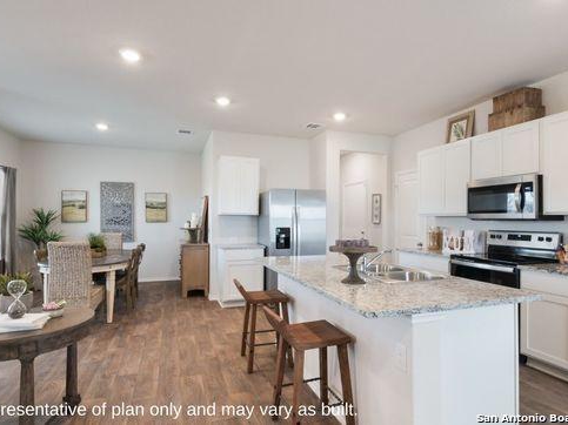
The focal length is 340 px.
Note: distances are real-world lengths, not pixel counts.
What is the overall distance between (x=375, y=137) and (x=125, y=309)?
4.58 meters

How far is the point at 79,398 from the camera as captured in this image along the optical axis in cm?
241

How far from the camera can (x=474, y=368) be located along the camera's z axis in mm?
1732

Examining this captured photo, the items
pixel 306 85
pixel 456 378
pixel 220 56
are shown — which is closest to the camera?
pixel 456 378

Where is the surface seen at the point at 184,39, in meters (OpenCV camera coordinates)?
(-0.76, -1.32, 2.62)

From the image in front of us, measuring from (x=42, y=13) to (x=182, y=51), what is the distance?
93cm

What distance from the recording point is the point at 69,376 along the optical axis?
7.72 feet

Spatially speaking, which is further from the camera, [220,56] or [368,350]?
[220,56]

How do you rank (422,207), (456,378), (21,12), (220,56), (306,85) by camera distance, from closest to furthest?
(456,378) → (21,12) → (220,56) → (306,85) → (422,207)

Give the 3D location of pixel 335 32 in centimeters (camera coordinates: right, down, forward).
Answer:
(38, -132, 250)

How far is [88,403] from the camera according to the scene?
2.42 meters

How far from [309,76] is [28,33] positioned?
2.25 m

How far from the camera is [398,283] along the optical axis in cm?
211

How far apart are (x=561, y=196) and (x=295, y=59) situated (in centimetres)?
256

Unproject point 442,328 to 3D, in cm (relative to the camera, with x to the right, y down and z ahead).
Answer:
(77, 56, 166)

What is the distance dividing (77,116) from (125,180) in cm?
224

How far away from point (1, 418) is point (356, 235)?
18.3ft

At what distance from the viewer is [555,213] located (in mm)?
2957

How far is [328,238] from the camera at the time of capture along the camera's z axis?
17.6ft

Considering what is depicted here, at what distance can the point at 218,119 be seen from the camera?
15.6 ft

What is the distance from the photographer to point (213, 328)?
160 inches

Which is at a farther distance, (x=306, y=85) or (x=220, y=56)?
(x=306, y=85)

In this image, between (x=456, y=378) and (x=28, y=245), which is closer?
(x=456, y=378)
